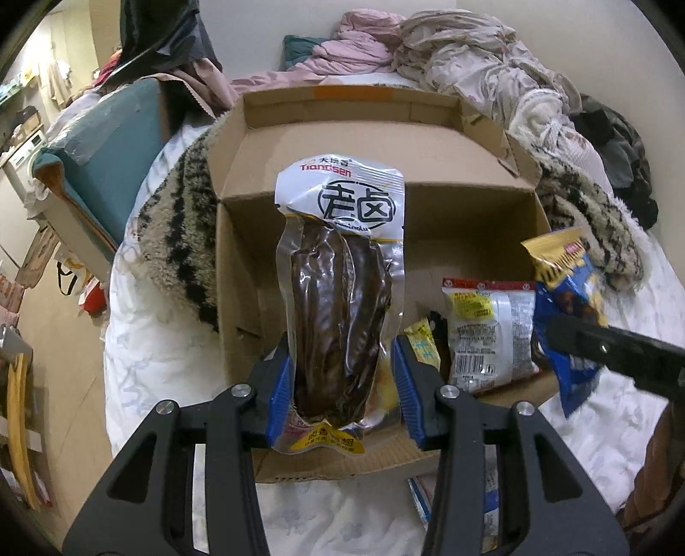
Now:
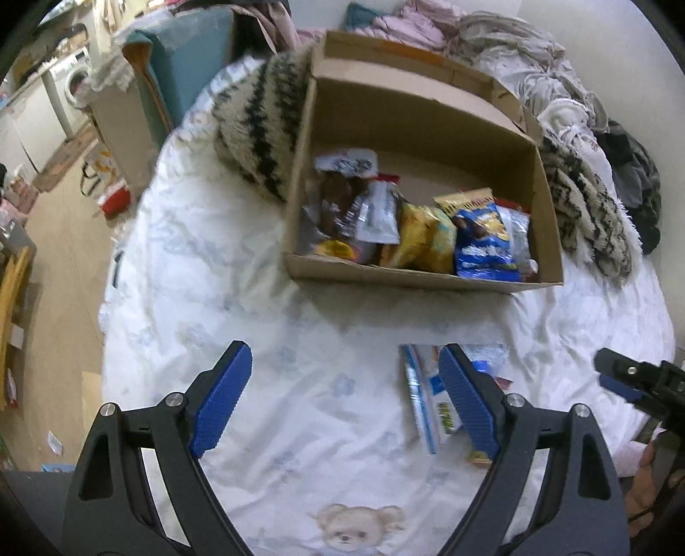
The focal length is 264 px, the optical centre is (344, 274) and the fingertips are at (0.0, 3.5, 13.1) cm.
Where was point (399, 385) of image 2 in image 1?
[408, 516]
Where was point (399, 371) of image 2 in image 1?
[407, 501]
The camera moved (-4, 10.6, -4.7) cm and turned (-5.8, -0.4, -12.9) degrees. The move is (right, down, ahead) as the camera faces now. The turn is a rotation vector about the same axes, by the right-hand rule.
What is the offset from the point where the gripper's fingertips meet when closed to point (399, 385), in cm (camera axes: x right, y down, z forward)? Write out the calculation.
Same point in image 1: (408, 516)
Lens distortion: too large to triangulate
Depth ≈ 22.3 cm
Right of the camera ≈ 5.1 cm
Down from the camera ≈ 10.2 cm
From the fingertips = (right, down, depth) − fingertips = (5.1, 10.2, 22.3) − (0.0, 3.5, 13.1) = (5.1, 6.7, 9.2) cm
Between the fingers? no
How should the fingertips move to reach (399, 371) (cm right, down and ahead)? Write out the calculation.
Same point in image 1: (407, 501)
Lens distortion: too large to triangulate
Depth ≈ 23.0 cm
Right of the camera ≈ 5.1 cm
Down from the camera ≈ 9.0 cm
From the fingertips = (right, down, depth) − fingertips = (5.1, 9.0, 23.0) − (0.0, 3.5, 13.1) = (5.1, 5.5, 9.9) cm
Between the fingers? no
